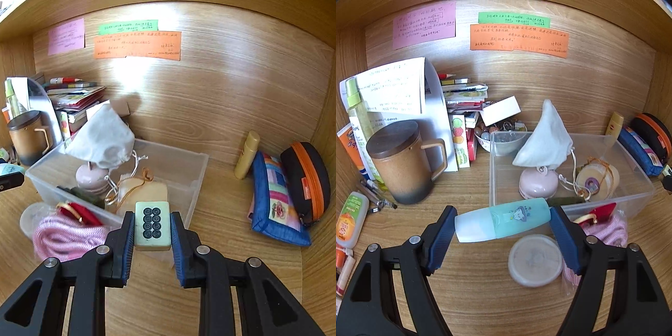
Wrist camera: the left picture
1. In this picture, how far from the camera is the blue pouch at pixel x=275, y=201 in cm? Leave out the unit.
22.3
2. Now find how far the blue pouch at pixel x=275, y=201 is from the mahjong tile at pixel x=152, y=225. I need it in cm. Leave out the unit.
21.2
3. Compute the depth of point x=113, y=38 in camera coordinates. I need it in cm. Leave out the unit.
28.9
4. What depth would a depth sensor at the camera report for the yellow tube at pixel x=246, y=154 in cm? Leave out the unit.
31.5
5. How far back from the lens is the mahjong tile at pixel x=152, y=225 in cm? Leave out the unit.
10.7
